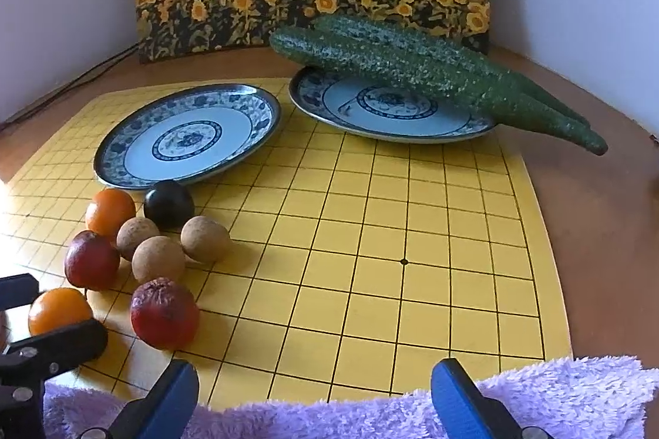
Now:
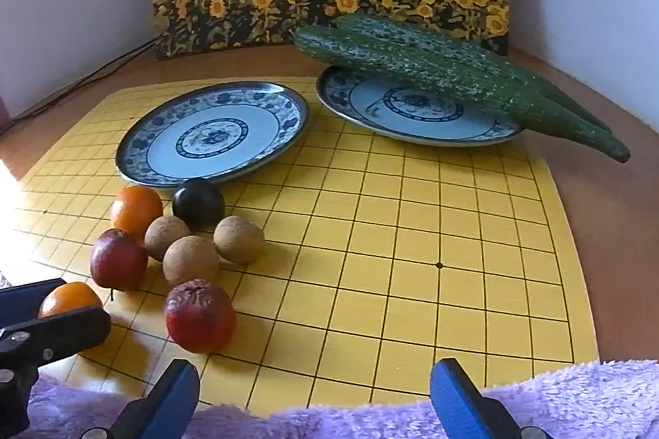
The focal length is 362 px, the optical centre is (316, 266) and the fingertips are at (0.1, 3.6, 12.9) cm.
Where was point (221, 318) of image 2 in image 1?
[184, 315]
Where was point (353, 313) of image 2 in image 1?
[315, 310]
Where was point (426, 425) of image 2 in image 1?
[381, 421]
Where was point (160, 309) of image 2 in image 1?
[127, 307]
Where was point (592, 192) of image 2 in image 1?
[575, 190]
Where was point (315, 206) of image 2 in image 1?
[283, 205]
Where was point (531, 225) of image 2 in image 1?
[503, 220]
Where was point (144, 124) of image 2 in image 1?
[123, 128]
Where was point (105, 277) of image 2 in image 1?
[78, 277]
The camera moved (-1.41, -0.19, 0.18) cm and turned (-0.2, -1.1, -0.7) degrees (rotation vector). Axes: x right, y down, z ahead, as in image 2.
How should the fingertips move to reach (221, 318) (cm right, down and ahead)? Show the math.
Same point in image 1: (184, 315)
Lens distortion: too large to triangulate
Depth ≈ 13.6 cm
Right of the camera = (x − centre x) × depth / focal length = (221 − 316) × 13.6 / 362 = -3.6 cm
Down from the camera = (y − centre y) × depth / focal length = (318 − 266) × 13.6 / 362 = 2.0 cm
Offset = (right, down, depth) − fingertips = (-3.6, 2.0, 13.6) − (0.1, 3.6, 12.9) = (-3.7, -1.6, 0.7) cm
Between the fingers? maybe
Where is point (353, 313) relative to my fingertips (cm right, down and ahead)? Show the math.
Same point in image 1: (315, 310)
Lens distortion: small
Corrected for the turn = (315, 310) rotated by (0.2, 1.1, 0.7) degrees = (321, 309)
Shift in x = 321 − 353 = -32 px
Pixels from centre = 321 − 316 = 5 px
Depth = (focal length × move right − pixels from centre × move ahead) / shift = (362 × (-1.41) − 5 × 0.18) / (-32) = (-510.42 − 0.9) / (-32) = -511.32 / (-32) = 16.0 cm
Right of the camera = (x − centre x) × depth / focal length = (353 − 316) × 16.0 / 362 = 1.6 cm
Down from the camera = (y − centre y) × depth / focal length = (313 − 266) × 16.0 / 362 = 2.1 cm
Offset = (right, down, depth) − fingertips = (1.6, 2.1, 16.0) − (0.1, 3.6, 12.9) = (1.5, -1.5, 3.1) cm
Between the fingers? no
